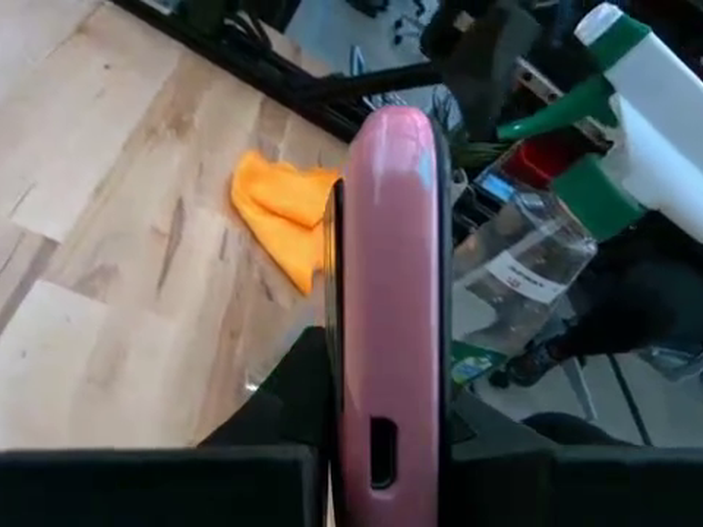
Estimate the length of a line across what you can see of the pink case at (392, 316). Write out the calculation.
Actual size ≈ 1.2 cm
Edges: (343, 316), (439, 317)
Apparent size = √((439 - 343)² + (317 - 316)²) = 96 px
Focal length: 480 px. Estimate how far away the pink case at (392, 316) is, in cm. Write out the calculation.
Distance from the camera = focal length × actual size / apparent size = 480 × 1.2 / 96 = 6.0 cm
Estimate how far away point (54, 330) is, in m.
0.273
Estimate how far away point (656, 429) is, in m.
1.998
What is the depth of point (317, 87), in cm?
56.1
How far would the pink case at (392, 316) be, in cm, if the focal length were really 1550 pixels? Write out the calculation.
Distance from the camera = focal length × actual size / apparent size = 1550 × 1.2 / 96 = 19.4 cm
